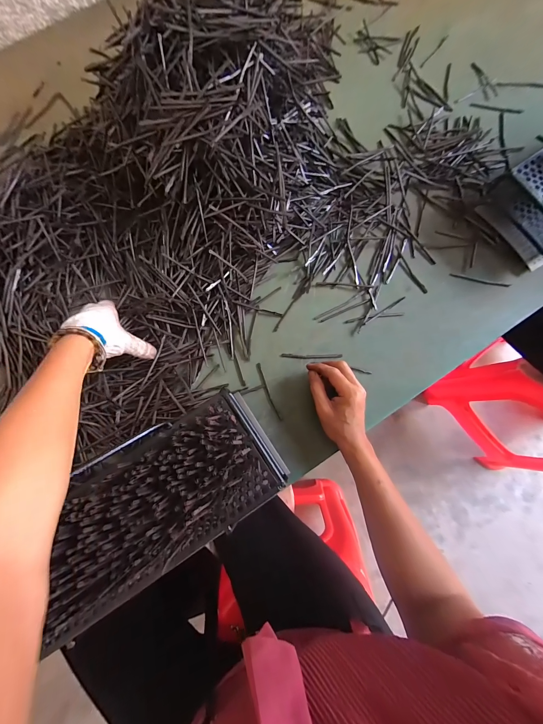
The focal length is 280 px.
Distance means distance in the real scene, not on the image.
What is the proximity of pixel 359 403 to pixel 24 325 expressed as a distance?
21.59 inches

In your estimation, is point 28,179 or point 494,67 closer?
point 28,179

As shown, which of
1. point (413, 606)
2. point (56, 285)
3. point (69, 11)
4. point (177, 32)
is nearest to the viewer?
point (413, 606)

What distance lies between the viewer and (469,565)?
37.81 inches

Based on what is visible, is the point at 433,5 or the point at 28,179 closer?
the point at 28,179

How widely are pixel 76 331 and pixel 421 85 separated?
29.98 inches

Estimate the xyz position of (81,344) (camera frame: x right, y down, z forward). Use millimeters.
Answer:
(-211, -20, 307)

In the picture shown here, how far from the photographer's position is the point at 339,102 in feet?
1.797

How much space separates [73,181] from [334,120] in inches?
19.42

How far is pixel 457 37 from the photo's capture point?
0.570m

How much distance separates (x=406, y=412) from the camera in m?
1.017

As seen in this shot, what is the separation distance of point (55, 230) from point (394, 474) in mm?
1171

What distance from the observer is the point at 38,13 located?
0.595 metres

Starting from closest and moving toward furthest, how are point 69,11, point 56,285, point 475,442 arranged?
point 56,285, point 69,11, point 475,442

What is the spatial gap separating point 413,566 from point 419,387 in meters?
0.237

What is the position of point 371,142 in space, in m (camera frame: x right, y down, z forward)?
(0.191, -0.418, 0.524)

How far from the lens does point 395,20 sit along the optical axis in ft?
1.905

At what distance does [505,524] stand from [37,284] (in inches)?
61.33

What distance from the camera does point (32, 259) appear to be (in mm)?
463

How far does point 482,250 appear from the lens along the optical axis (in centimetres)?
47.2

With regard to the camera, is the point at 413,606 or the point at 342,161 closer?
the point at 413,606

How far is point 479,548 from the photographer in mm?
976

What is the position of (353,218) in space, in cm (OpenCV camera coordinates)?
(14.5, -25.5, 49.0)
